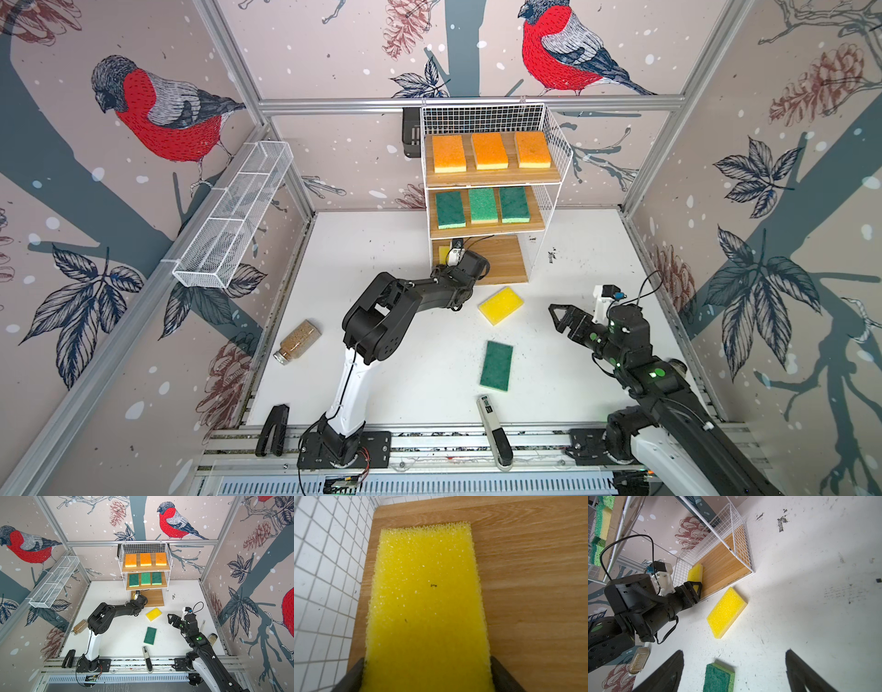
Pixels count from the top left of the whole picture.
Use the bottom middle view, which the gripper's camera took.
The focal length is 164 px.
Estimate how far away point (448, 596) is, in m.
0.097
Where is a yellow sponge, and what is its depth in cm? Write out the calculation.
Location: (426, 584)
Edge pixels: (367, 620), (485, 620)
Apparent span = 485 - 367 = 118 px
Real span ~ 6.7 cm
Distance = focal length * real span / apparent span = 164 * 6.7 / 118 = 9.3 cm
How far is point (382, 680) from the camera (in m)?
0.082
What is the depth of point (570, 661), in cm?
9.4
